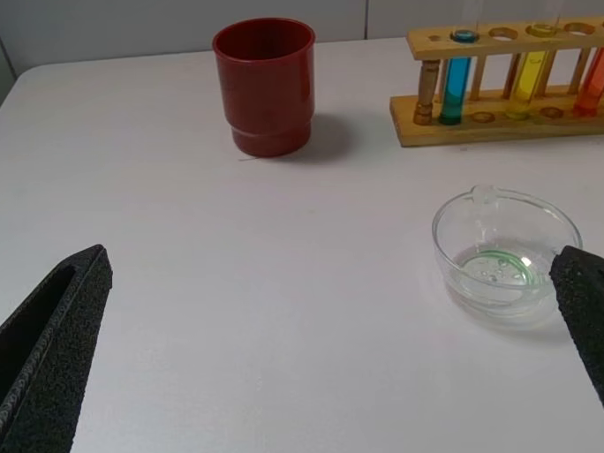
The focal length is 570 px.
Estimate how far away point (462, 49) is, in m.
0.42
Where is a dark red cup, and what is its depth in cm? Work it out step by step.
Location: (263, 86)
Opposite edges: (264, 18), (264, 157)
Size in pixels = 157 - 18 = 139 px
Physical size: about 11.6 cm
Distance = focal length * physical size / size in pixels = 570 * 11.6 / 139 = 47.6 cm
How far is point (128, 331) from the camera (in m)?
0.37
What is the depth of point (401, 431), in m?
0.31
